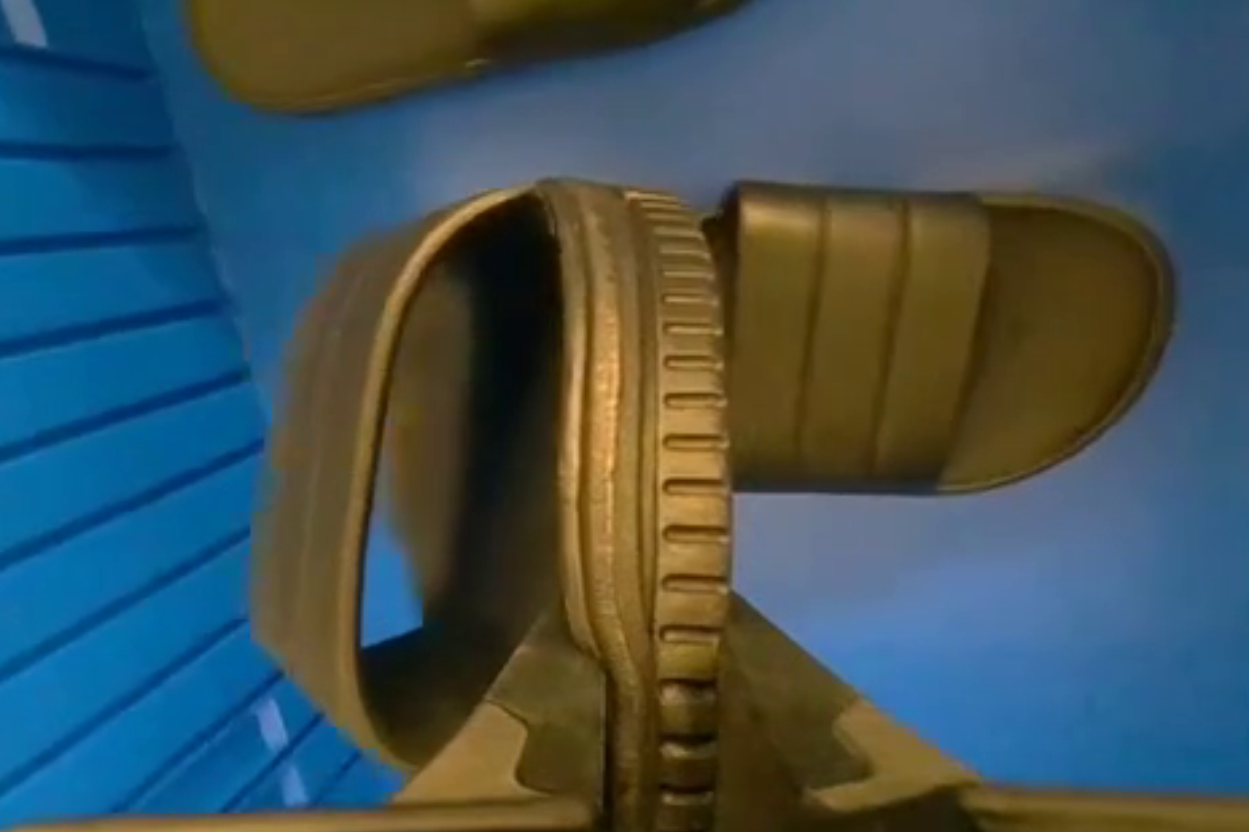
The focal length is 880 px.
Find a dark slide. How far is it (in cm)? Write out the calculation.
Location: (948, 321)
Endpoints: (939, 195), (939, 491)
Size in the image = 491 - 195 = 296 px
Actual size ~ 9.6 cm
Distance from the camera = focal length * actual size / size in the image = 880 * 9.6 / 296 = 28.5 cm
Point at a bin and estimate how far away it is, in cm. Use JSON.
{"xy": [17, 235], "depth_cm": 29.3}
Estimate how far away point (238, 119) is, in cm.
34.8
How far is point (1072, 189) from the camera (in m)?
0.273
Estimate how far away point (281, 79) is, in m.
0.319
